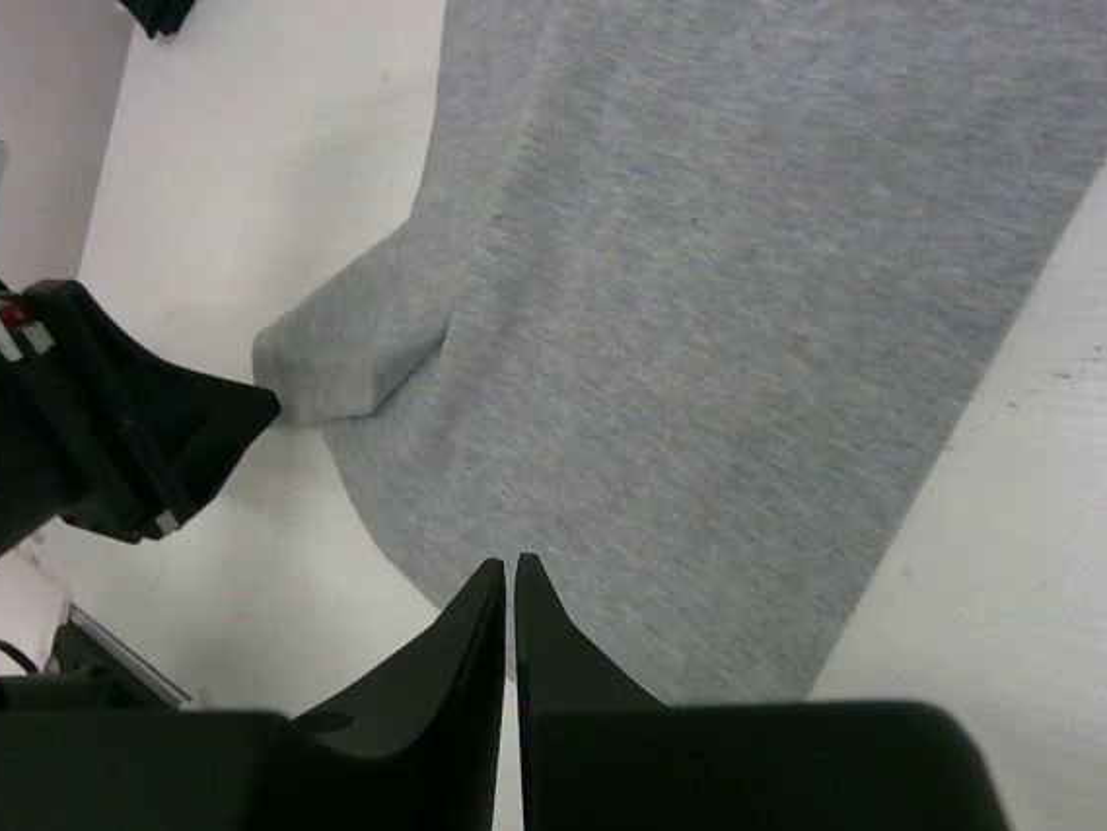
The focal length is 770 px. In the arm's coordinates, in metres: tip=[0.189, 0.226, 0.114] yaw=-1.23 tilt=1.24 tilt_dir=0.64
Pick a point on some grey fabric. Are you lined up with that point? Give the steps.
Grey fabric: pixel (670, 341)
Spot straight below the gripper: (742, 601)
Offset right in the image ≈ -0.017 m
Offset up in the image ≈ 0.084 m
Image right, in the arm's axes = (cos(yaw), sin(yaw)) = (cos(-1.23), sin(-1.23)) = (0.334, -0.942)
Image up, in the arm's axes = (-sin(yaw), cos(yaw)) = (0.942, 0.334)
Move = offset right · image right + offset up · image up = -0.017 · (0.334, -0.942) + 0.084 · (0.942, 0.334) = (0.073, 0.044) m
Goal = tip + move = (0.189, 0.226) + (0.073, 0.044) = (0.262, 0.270) m
Length of the move = √(0.073² + 0.044²) = 0.085 m
Lined up (within 0.02 m)? 0.085 ≥ 0.02, so no
